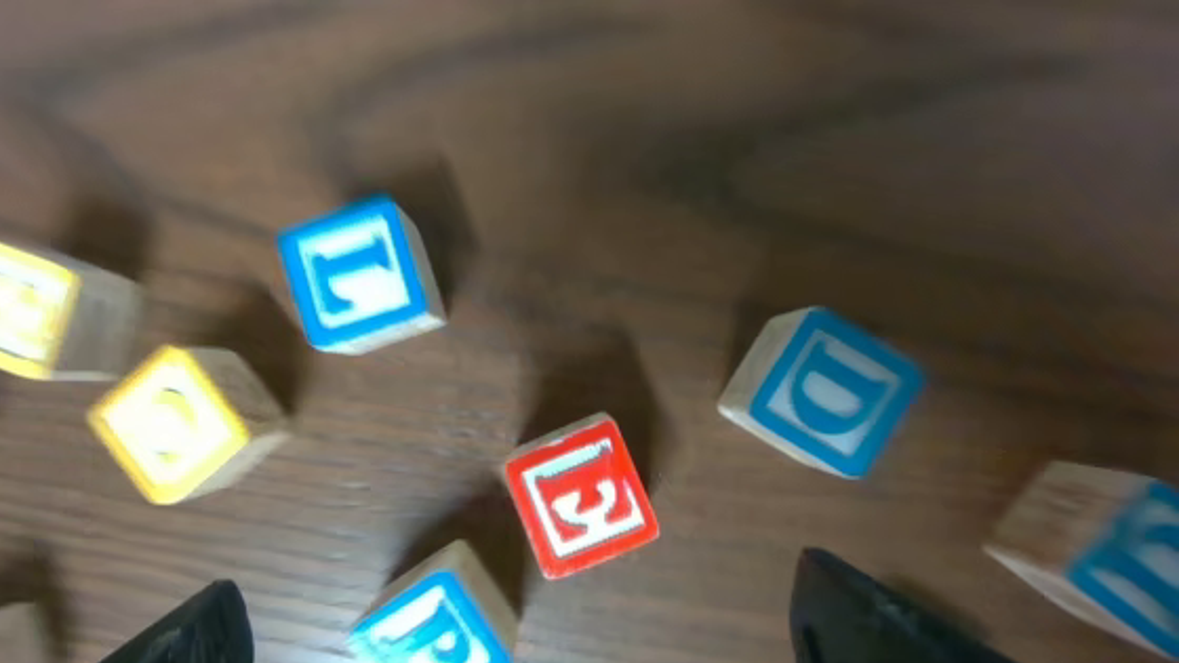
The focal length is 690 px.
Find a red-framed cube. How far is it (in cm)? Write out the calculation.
Position in the image: (573, 480)
Edges: (554, 433), (605, 560)
Size in pixels = sqrt((605 - 554)^2 + (560 - 433)^2) = 137 px
Physical size: about 3.2 cm
Depth = focal length * physical size / size in pixels = 690 * 3.2 / 137 = 16.1 cm
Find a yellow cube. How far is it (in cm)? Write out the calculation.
Position in the image: (190, 422)
Edges: (126, 470), (252, 371)
Size in pixels = sqrt((252 - 126)^2 + (470 - 371)^2) = 160 px
Physical size: about 4.0 cm
Depth = focal length * physical size / size in pixels = 690 * 4.0 / 160 = 17.2 cm
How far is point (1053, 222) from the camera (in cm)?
18.0
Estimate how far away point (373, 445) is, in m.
0.196
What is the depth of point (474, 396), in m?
0.193
